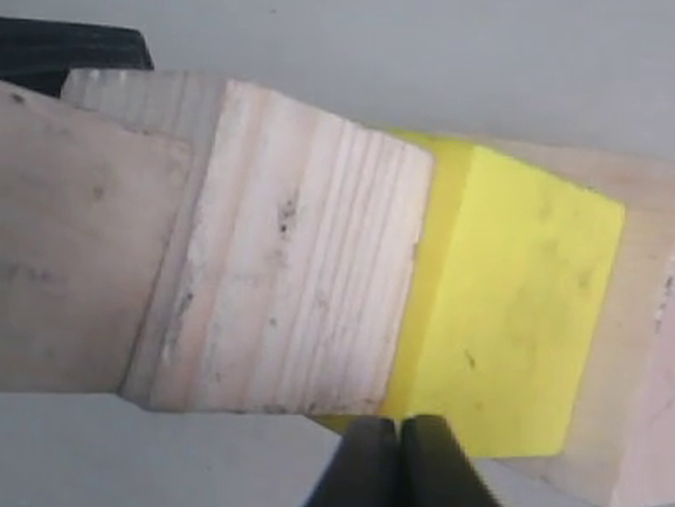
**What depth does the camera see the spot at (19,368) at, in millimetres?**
Approximately 112 millimetres.

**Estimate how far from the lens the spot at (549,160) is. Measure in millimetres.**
The depth is 207 millimetres.

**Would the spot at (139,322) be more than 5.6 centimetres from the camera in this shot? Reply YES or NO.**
YES

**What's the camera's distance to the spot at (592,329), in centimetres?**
Its depth is about 18.8 centimetres.

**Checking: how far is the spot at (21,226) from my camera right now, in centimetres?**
It's 10.8 centimetres away.

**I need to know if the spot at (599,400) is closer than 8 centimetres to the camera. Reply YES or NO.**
NO

